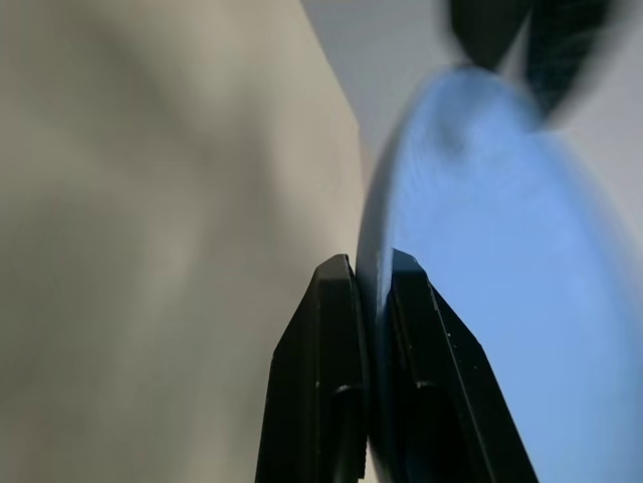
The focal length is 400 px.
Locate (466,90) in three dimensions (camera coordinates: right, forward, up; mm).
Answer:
(52, 137, 53)

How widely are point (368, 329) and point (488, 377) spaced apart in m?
0.020

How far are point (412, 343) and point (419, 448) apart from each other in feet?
0.053

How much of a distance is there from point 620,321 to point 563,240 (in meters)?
0.048

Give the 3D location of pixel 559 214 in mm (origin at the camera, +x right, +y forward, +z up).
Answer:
(117, 191, 13)

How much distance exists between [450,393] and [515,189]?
0.140 meters

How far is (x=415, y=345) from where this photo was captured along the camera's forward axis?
0.206 feet

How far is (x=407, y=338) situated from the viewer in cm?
6.4

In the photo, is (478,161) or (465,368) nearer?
(465,368)

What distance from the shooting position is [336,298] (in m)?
0.071

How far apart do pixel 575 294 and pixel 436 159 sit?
0.355ft

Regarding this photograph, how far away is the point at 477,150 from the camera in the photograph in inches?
6.02

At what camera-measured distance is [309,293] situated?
0.076m

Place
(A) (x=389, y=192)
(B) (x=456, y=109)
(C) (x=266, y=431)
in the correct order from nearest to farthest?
(C) (x=266, y=431) → (A) (x=389, y=192) → (B) (x=456, y=109)

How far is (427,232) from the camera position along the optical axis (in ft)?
0.432

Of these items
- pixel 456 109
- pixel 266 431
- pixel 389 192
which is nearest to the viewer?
pixel 266 431

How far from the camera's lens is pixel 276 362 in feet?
0.211

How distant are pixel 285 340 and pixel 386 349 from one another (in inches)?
0.68

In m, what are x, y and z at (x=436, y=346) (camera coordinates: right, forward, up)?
(0.019, 0.063, -0.017)

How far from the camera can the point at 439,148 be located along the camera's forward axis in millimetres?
137

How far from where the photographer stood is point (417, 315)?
0.067 m

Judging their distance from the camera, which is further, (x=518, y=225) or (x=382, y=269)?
(x=518, y=225)

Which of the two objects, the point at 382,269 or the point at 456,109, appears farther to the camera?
the point at 456,109
